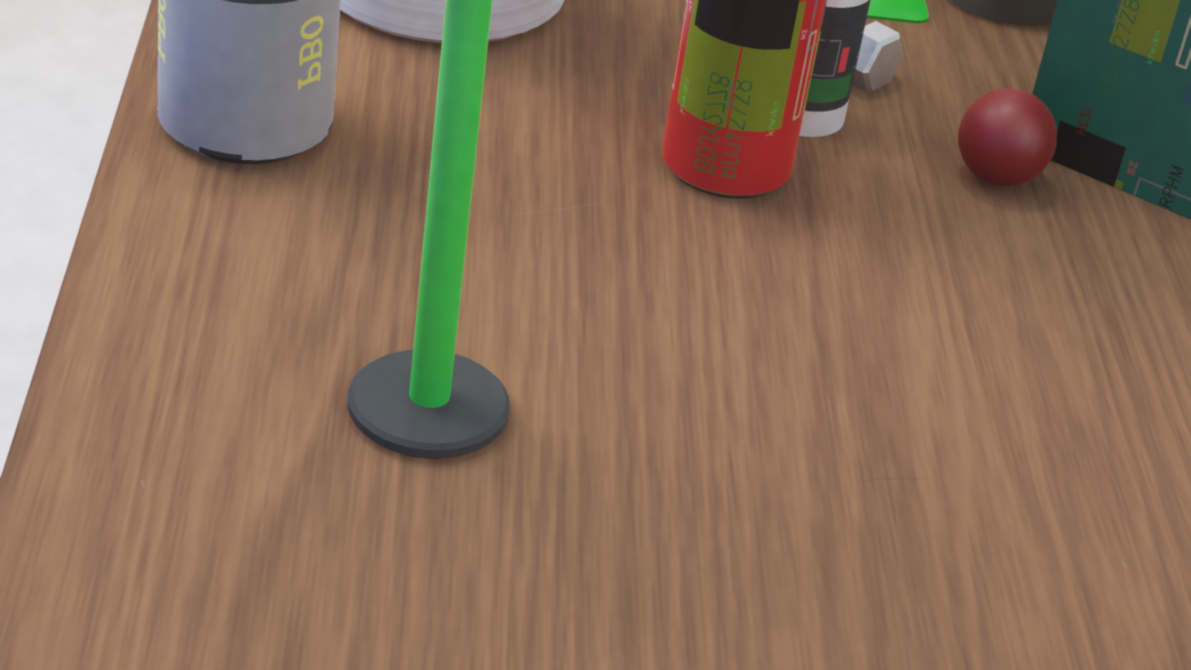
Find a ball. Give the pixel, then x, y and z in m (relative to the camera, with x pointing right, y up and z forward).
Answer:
(1007, 137), at (0.204, 0.098, 1.097)

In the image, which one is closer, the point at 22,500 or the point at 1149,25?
the point at 22,500

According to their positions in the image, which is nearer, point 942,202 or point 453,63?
point 453,63

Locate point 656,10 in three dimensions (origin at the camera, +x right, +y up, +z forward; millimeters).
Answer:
(34, 182, 1239)

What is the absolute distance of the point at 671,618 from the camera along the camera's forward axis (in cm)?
83.9

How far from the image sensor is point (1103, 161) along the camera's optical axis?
3.737 ft

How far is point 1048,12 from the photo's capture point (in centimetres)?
127.6

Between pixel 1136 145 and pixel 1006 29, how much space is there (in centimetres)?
17.4

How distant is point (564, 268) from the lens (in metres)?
1.021

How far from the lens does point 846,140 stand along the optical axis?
1.148m

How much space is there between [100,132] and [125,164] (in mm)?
1634

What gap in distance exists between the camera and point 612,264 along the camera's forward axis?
1028mm

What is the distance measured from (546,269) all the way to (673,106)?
12.0 centimetres

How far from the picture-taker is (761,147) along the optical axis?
3.506ft

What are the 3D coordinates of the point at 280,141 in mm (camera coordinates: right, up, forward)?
(-150, 92, 1051)

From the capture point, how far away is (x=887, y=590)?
2.846ft

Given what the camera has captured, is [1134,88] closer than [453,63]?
No

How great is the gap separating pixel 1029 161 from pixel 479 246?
11.18 inches
